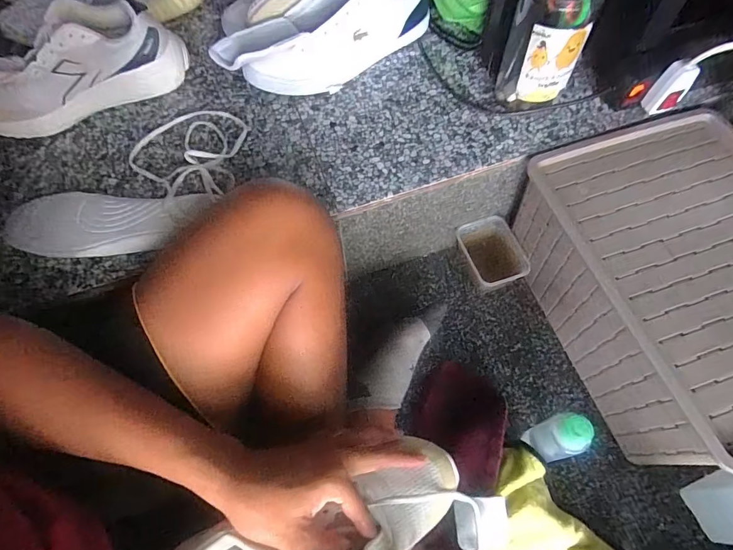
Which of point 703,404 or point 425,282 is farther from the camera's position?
point 425,282

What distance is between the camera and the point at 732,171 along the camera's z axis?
55.5cm

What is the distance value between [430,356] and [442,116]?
0.335m

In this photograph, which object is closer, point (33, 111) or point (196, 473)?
point (196, 473)

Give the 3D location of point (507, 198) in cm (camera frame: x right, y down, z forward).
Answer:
(20.8, -11.3, 64.4)

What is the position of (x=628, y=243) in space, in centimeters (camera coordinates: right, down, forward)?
(30.6, -3.7, 50.9)

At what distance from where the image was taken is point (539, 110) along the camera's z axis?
1.937 feet

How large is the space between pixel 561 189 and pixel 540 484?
35.7 centimetres

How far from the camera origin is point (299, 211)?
0.428 metres

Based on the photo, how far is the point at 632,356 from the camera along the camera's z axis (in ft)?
1.567

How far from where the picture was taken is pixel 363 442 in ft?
1.331

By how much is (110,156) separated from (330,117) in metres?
0.296

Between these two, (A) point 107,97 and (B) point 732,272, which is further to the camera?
(A) point 107,97

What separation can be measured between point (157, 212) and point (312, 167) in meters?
0.194

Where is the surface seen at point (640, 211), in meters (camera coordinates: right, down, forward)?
(0.332, -0.077, 0.529)

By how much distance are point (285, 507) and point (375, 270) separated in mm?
401

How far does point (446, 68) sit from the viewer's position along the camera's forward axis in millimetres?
645

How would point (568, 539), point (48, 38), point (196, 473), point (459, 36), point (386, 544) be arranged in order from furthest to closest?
point (459, 36), point (48, 38), point (568, 539), point (386, 544), point (196, 473)

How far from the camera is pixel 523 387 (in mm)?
608

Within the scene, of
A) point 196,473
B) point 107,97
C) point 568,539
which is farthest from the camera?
point 107,97

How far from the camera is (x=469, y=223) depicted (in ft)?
2.163

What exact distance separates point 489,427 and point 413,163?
0.340 metres

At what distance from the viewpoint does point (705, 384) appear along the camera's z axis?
0.433m
